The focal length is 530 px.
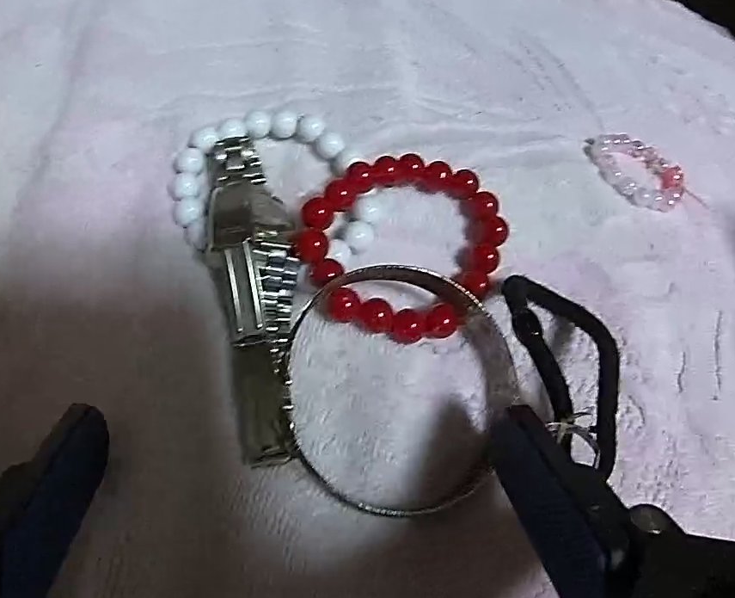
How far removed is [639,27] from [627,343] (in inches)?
12.38

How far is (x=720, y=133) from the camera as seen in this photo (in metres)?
0.258

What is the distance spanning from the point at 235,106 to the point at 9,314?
4.43 inches

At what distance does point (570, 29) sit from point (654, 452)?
0.272m

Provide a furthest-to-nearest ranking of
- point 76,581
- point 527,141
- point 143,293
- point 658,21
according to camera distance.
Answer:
1. point 658,21
2. point 527,141
3. point 143,293
4. point 76,581

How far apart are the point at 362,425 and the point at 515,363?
1.83 inches

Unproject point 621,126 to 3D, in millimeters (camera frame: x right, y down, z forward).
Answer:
(128, -81, 228)

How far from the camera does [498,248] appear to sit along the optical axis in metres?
0.163

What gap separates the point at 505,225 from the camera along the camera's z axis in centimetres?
16.0

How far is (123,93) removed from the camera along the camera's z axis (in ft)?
0.600

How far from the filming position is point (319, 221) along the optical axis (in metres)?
0.148

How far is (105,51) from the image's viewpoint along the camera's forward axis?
0.203 m

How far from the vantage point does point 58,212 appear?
146 millimetres

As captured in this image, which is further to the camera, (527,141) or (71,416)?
(527,141)

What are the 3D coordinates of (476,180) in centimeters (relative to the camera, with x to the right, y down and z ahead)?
(3.6, -3.8, 16.6)

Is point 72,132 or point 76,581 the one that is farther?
point 72,132

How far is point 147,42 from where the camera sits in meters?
0.210
